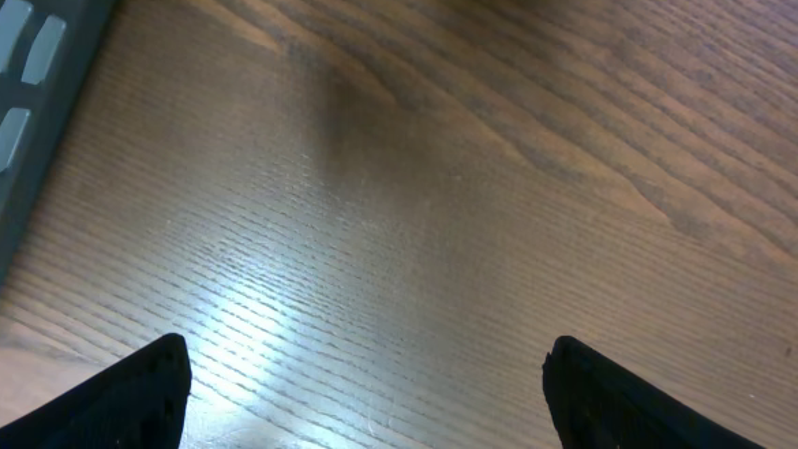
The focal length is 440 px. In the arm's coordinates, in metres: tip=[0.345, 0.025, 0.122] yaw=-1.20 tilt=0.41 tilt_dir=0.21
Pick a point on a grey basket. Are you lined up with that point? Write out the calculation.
Grey basket: pixel (17, 10)
Where the gripper would land: (344, 255)
Offset right in the picture ≈ -0.107 m
Offset up in the picture ≈ 0.092 m
Picture right, in the arm's axes = (cos(yaw), sin(yaw)) = (cos(-1.20), sin(-1.20)) = (0.362, -0.932)
Picture up, in the arm's axes = (-sin(yaw), cos(yaw)) = (0.932, 0.362)
Move = offset right × picture right + offset up × picture up = -0.107 × (0.362, -0.932) + 0.092 × (0.932, 0.362) = (0.047, 0.133) m
New position = tip + move = (0.345, 0.025) + (0.047, 0.133) = (0.392, 0.158) m
Length of the move = √(0.047² + 0.133²) = 0.141 m
Lined up (within 0.02 m)? 0.141 ≥ 0.02, so no
